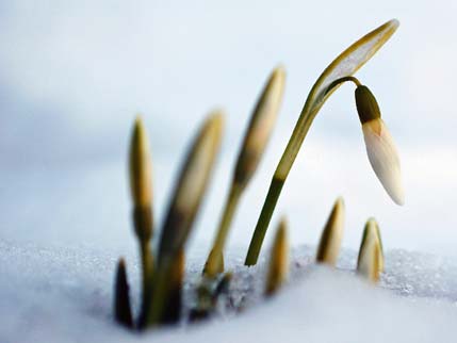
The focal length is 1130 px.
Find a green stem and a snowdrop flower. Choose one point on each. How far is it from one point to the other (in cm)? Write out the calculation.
Green stem: at (288, 165), depth ≈ 30.1 cm
Snowdrop flower: at (379, 144), depth ≈ 29.1 cm
Offset across the image ≈ 2.5 cm
Depth offset = 30.1 - 29.1 = 1.0 cm
Distance = √(offset across the image² + depth offset²) = √(2.5² + 1.0²) = 2.7 cm
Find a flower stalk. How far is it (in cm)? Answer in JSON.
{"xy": [247, 162], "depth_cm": 24.7}
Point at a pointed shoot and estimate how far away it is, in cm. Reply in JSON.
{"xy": [183, 218], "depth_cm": 23.7}
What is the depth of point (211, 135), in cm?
23.5
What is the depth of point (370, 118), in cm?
29.2
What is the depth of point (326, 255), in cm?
26.6
